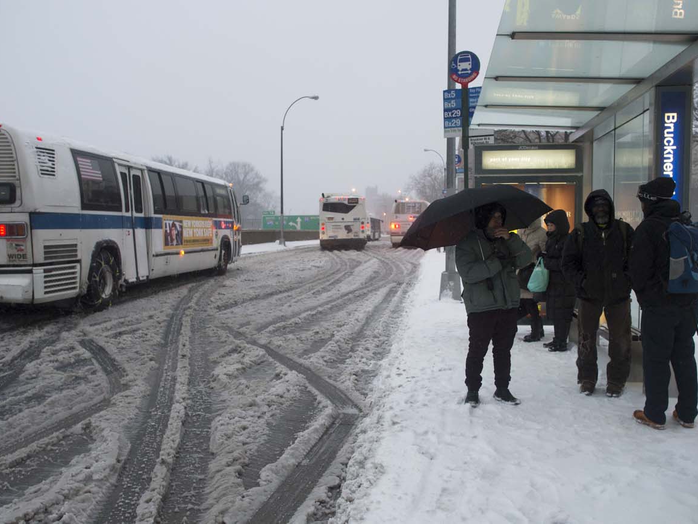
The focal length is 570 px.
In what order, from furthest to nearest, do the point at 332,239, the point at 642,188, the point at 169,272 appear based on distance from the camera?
the point at 332,239
the point at 169,272
the point at 642,188

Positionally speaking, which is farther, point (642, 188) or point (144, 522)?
point (642, 188)

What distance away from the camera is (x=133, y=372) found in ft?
19.8

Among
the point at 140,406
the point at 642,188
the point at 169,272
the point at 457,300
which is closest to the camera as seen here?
the point at 642,188

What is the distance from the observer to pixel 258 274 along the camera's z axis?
55.2 feet

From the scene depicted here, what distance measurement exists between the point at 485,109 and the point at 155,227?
7818mm

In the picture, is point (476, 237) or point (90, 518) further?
point (476, 237)

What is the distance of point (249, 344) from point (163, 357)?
1162mm

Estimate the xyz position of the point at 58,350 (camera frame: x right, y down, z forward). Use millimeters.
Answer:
(-3575, 1083, 7037)

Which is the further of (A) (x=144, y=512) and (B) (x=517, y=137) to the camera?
(B) (x=517, y=137)

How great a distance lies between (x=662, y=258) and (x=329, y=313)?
6654mm

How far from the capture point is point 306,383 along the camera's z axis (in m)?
5.75

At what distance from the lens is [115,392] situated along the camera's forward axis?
5369 millimetres

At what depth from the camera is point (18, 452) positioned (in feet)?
13.0

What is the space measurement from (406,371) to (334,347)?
5.35 feet

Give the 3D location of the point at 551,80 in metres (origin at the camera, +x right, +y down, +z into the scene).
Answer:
(2.26, -2.02, 6.36)

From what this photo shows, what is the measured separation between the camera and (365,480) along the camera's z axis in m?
3.47

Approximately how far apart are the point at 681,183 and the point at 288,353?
180 inches

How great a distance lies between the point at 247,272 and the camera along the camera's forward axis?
690 inches

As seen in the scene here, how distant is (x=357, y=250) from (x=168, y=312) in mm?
21504

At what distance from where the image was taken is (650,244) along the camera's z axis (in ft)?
13.1

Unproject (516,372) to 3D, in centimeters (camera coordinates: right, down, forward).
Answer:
(172, 114, 587)

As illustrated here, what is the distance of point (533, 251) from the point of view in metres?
6.82
